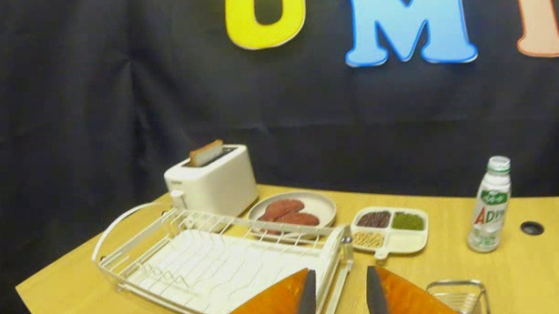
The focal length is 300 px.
[INFO] how much farther the surface at x=372, y=226 is than the surface at x=342, y=245 (centimeters): 10
[INFO] est. distance the surface at x=342, y=245 to the dish rack located at x=208, y=260 (centimeters): 26
[INFO] measured depth of the surface at x=177, y=17 (centimeters): 92
[INFO] estimated depth of the dish rack located at x=208, y=260 (centimeters): 53
[INFO] the surface at x=410, y=301 depth from viewpoint (centimeters): 10
